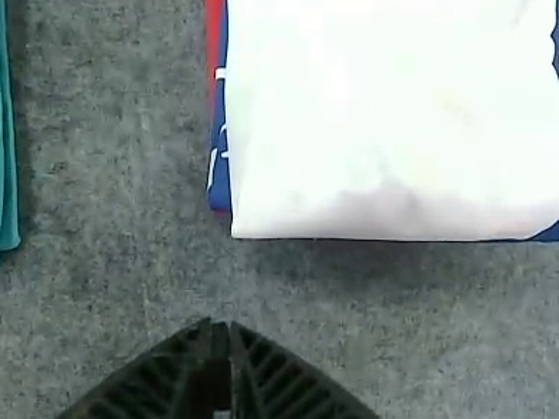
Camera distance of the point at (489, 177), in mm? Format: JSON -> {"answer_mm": 276}
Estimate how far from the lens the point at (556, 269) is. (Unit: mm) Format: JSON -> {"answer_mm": 372}
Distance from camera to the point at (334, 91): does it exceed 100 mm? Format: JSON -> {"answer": true}
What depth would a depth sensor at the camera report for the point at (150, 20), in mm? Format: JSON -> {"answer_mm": 315}
